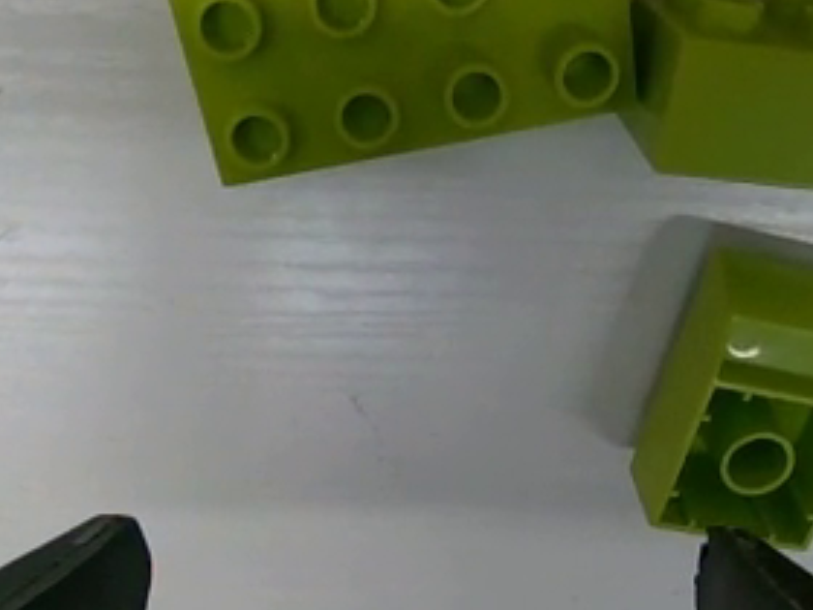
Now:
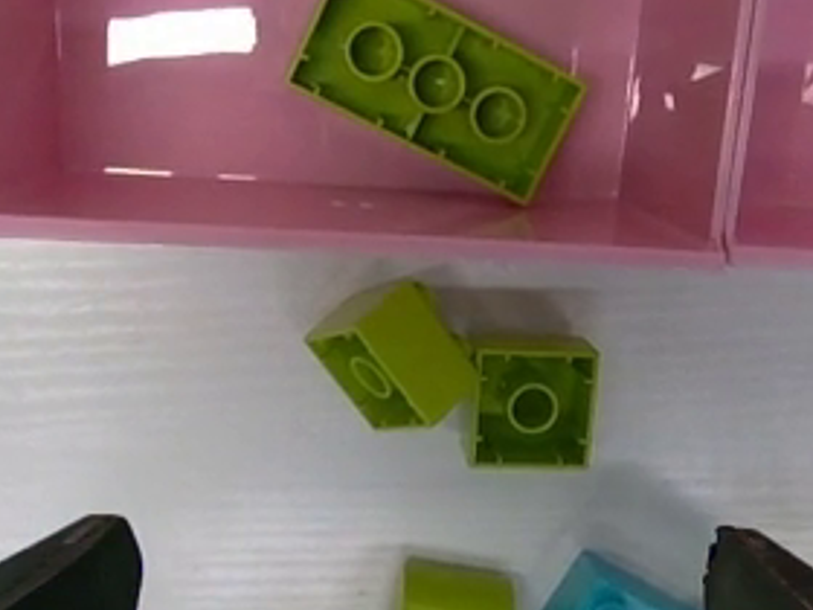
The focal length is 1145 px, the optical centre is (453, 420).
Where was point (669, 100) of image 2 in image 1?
out of view
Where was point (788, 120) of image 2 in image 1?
out of view
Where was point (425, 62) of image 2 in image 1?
out of view
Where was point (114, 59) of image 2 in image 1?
out of view
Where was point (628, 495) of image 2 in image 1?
out of view
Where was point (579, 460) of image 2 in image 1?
out of view
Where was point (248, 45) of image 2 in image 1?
out of view
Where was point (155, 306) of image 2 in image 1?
out of view
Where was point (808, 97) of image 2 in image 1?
out of view
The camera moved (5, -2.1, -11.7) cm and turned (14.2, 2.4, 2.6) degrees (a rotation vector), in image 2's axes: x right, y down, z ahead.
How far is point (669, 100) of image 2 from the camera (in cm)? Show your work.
Match in image 1: out of view, so can't triangulate
Estimated depth ≈ 26.1 cm
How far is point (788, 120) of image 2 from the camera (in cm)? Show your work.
Match in image 1: out of view, so can't triangulate
Estimated depth ≈ 29.5 cm
